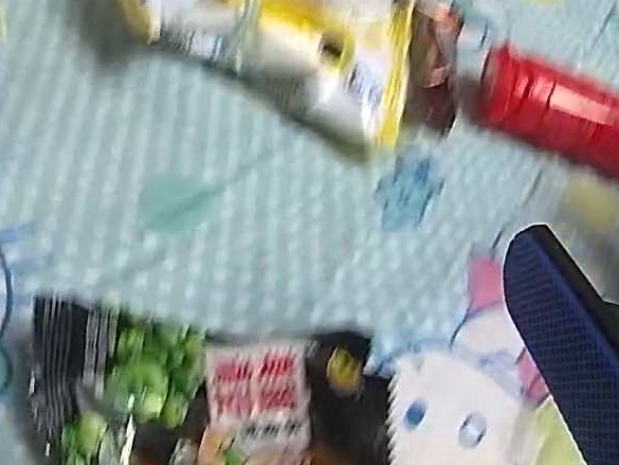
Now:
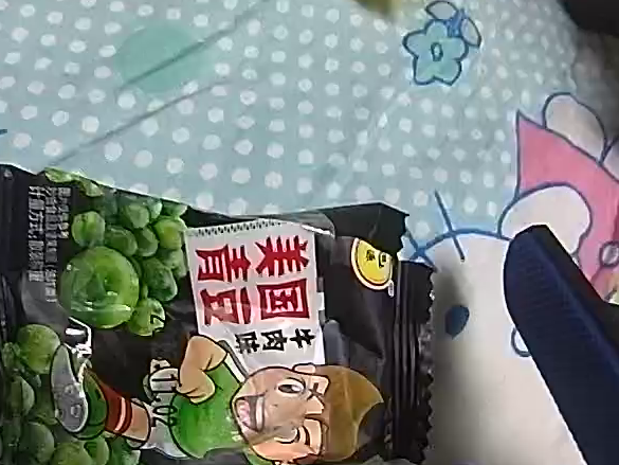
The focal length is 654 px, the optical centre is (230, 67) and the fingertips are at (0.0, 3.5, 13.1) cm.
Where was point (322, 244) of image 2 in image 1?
[308, 355]
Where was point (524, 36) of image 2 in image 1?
[480, 179]
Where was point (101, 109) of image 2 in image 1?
[129, 246]
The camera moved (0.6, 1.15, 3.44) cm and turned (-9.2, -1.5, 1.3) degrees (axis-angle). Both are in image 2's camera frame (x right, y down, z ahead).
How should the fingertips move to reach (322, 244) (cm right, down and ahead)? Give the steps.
Match in image 1: (308, 355)
Lens distortion: too large to triangulate
Estimated depth ≈ 10.2 cm
Right of the camera ≈ 1.5 cm
Down from the camera ≈ 2.9 cm
Offset = (right, down, depth) − fingertips = (1.5, 2.9, 10.2) − (0.0, 3.5, 13.1) = (1.5, -0.6, -2.9) cm
Between the fingers? maybe
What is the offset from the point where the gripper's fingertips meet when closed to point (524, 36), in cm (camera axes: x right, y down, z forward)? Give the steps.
Match in image 1: (480, 179)
Lens distortion: too large to triangulate
Estimated depth ≈ 17.5 cm
Right of the camera ≈ 8.5 cm
Down from the camera ≈ -0.9 cm
Offset = (right, down, depth) − fingertips = (8.5, -0.9, 17.5) − (0.0, 3.5, 13.1) = (8.5, -4.4, 4.4) cm
Between the fingers? no
